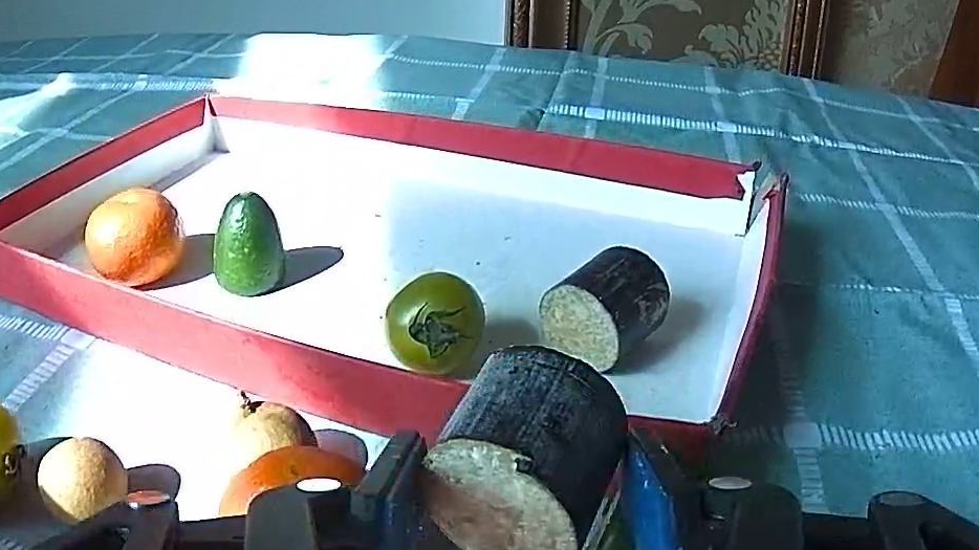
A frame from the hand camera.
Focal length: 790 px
Q1. To bring the green tomato at x=434, y=324 to the green avocado, should the robot move it toward the left or the right side of the image?
A1. left

Q2. In comparison to the tan ball fruit at x=83, y=478, how is the green avocado placed relative to the camera: farther or closer?
A2. farther

Q3. With the green avocado as the goal, is the required motion of the tan ball fruit at x=83, y=478 to the left or to the right in the image?
A3. right

